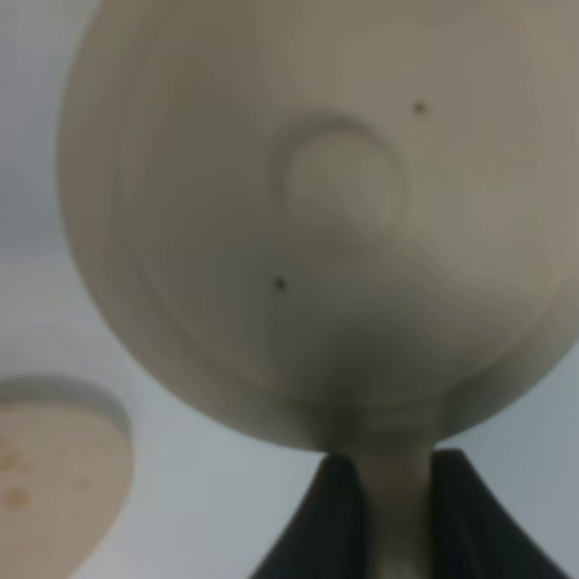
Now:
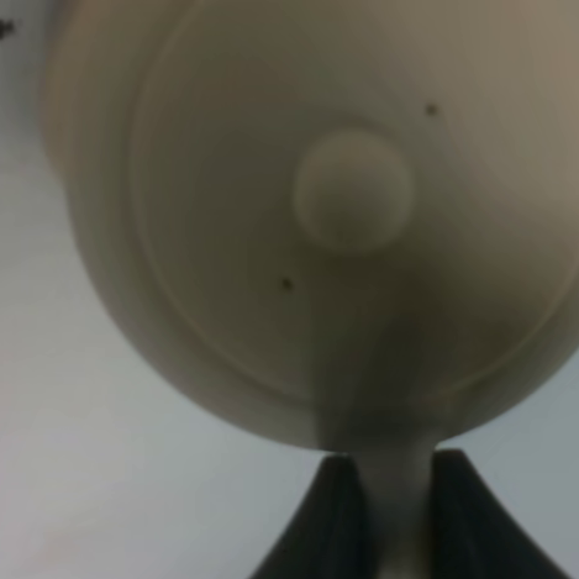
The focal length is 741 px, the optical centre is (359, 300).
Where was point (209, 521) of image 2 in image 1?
out of view
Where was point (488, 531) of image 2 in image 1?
on the gripper
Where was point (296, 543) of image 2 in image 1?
on the gripper
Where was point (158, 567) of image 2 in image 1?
out of view
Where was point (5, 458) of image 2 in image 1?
out of view
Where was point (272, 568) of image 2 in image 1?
on the gripper
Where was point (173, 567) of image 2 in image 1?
out of view
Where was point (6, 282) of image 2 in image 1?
out of view
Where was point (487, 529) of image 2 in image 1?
on the gripper
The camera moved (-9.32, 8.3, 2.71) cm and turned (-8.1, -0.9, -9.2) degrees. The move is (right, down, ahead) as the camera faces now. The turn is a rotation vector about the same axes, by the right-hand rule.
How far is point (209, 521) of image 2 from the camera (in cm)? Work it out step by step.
Same point in image 1: out of view, so can't triangulate
Depth ≈ 34.9 cm
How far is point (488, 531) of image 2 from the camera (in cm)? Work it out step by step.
Same point in image 1: it moves with the camera, so can't triangulate
Depth ≈ 9.0 cm
